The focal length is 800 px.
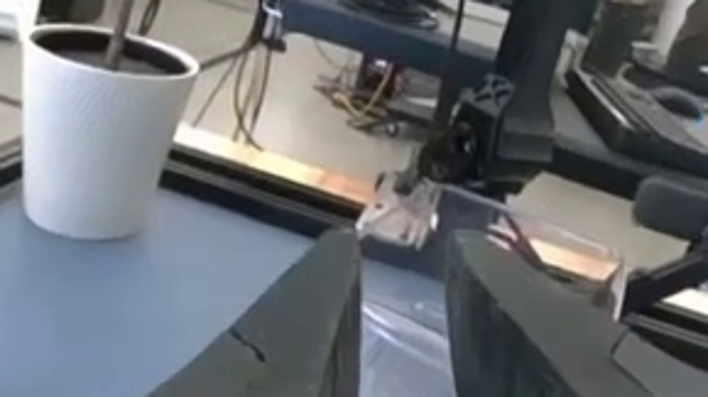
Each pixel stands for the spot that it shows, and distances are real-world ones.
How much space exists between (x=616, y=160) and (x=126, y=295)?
0.71 meters

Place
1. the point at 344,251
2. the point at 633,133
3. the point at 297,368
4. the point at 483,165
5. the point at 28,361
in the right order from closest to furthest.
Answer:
1. the point at 297,368
2. the point at 344,251
3. the point at 28,361
4. the point at 483,165
5. the point at 633,133

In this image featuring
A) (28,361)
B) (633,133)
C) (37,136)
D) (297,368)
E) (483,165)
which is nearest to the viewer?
(297,368)

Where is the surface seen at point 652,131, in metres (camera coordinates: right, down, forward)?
(0.398, -0.091, 1.062)

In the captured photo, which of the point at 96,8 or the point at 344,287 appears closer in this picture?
the point at 344,287

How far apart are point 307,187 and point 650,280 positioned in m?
0.32

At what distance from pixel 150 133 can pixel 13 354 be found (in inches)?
7.41

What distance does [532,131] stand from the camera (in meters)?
0.66

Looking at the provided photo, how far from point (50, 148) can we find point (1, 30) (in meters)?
3.89

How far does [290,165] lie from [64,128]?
30.8 cm

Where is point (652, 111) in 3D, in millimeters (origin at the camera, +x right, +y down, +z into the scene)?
(450, -132, 1199)

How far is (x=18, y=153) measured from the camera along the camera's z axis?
0.68m

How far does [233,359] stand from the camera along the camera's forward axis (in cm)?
7.0

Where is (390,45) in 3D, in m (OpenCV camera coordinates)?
(0.051, -0.215, 1.100)

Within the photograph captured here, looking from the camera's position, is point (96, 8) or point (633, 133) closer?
point (633, 133)

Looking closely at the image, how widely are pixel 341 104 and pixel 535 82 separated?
3.57 meters

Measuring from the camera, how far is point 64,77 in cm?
54.5

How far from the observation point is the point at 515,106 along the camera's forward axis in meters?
0.65

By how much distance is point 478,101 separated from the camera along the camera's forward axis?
0.67 m

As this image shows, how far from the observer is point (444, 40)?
108.5 centimetres

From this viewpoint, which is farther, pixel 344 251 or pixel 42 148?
pixel 42 148

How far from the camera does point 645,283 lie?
689mm

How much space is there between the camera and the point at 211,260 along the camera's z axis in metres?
0.63
